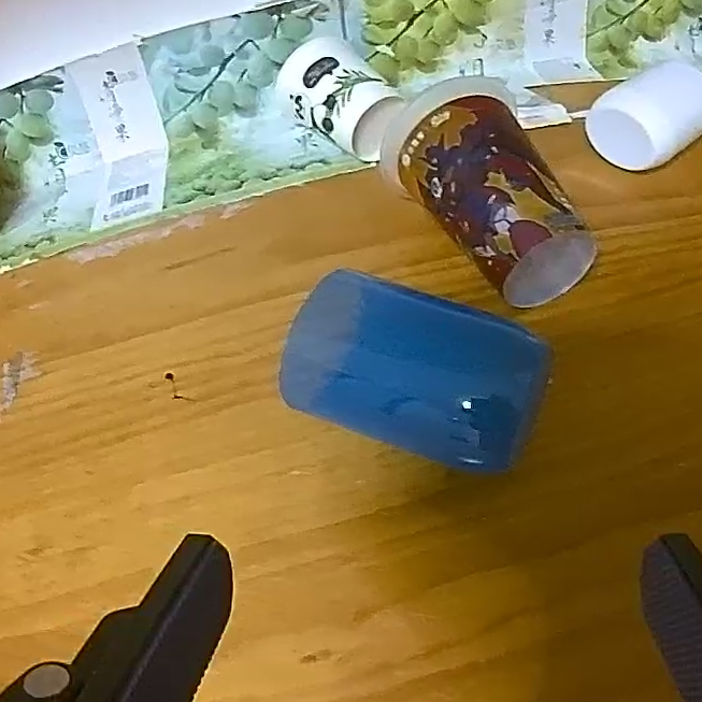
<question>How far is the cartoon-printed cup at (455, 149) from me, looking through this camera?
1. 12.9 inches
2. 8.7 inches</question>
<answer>1</answer>
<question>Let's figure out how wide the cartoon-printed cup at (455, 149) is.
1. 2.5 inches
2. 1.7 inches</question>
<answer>1</answer>
